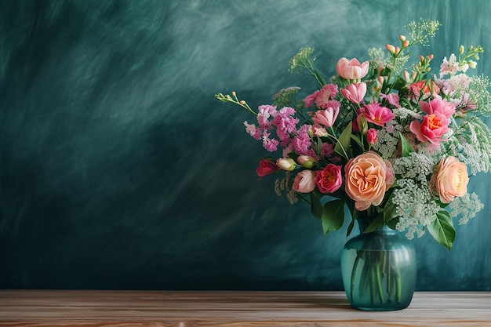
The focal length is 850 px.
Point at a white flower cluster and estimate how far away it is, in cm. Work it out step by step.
Location: (413, 207)
Edge pixels: (409, 179), (418, 237)
Apparent size = √((418 − 409)² + (237 − 179)²) = 59 px
Real size ≈ 9.6 cm
Depth = focal length × real size / apparent size = 850 × 9.6 / 59 = 138.3 cm
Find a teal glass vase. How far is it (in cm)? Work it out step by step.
Location: (379, 270)
Edge pixels: (377, 229), (381, 310)
Apparent size = √((381 − 377)² + (310 − 229)²) = 81 px
Real size ≈ 14.0 cm
Depth = focal length × real size / apparent size = 850 × 14.0 / 81 = 146.9 cm
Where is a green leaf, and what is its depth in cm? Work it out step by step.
Location: (442, 229)
Edge pixels: (438, 211), (449, 250)
Apparent size = √((449 − 438)² + (250 − 211)²) = 41 px
Real size ≈ 6.9 cm
Depth = focal length × real size / apparent size = 850 × 6.9 / 41 = 143.0 cm
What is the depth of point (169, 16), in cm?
167.6
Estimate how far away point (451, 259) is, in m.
1.67
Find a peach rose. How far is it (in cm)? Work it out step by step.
Location: (367, 179)
Edge pixels: (364, 209), (370, 151)
Apparent size = √((370 − 364)² + (209 − 151)²) = 58 px
Real size ≈ 9.5 cm
Depth = focal length × real size / apparent size = 850 × 9.5 / 58 = 139.2 cm
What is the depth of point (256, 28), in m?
1.67
